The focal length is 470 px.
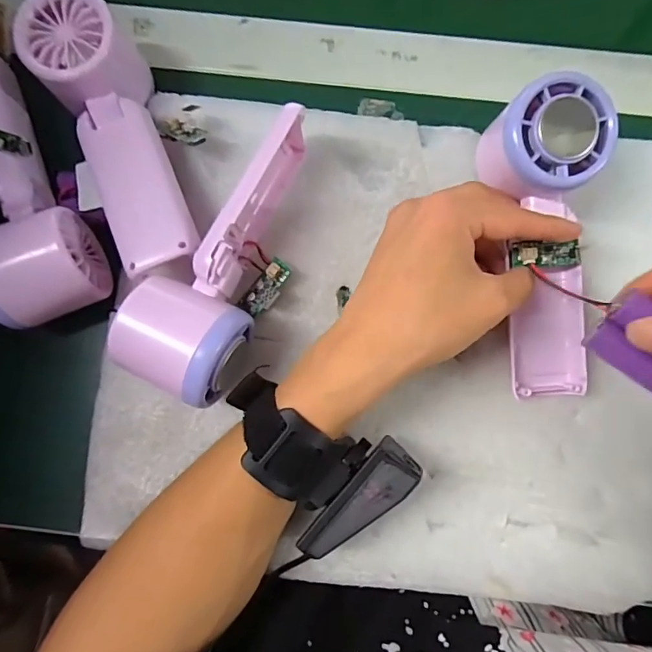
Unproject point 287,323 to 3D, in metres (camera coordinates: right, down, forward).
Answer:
(-0.023, -0.001, 0.285)

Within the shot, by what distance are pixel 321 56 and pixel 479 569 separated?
33.3 centimetres

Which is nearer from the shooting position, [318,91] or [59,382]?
[318,91]

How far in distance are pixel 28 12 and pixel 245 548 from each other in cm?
30.4

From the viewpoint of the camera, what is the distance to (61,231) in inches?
10.32

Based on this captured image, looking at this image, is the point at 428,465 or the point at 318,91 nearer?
the point at 428,465

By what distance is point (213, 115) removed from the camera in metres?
0.306

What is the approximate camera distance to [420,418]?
0.276 m

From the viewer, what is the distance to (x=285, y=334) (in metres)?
0.285

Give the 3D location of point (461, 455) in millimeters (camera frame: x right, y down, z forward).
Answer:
(79, 76, 268)

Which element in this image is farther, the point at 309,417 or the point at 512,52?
the point at 512,52

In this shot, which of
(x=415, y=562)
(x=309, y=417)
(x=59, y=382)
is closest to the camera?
(x=309, y=417)

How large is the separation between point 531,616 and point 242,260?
263 millimetres

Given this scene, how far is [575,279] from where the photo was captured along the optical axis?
265 millimetres

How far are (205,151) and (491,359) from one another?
216 mm

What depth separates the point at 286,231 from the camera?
289mm

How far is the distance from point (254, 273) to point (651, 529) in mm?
274

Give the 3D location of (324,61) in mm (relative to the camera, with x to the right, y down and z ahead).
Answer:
(0, -173, 318)

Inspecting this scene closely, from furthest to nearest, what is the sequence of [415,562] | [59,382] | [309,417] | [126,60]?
[59,382], [126,60], [415,562], [309,417]

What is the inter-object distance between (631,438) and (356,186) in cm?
22.2

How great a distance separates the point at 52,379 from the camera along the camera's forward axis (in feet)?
1.207

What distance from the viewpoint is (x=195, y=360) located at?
0.745 ft

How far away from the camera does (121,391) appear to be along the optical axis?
0.278 meters
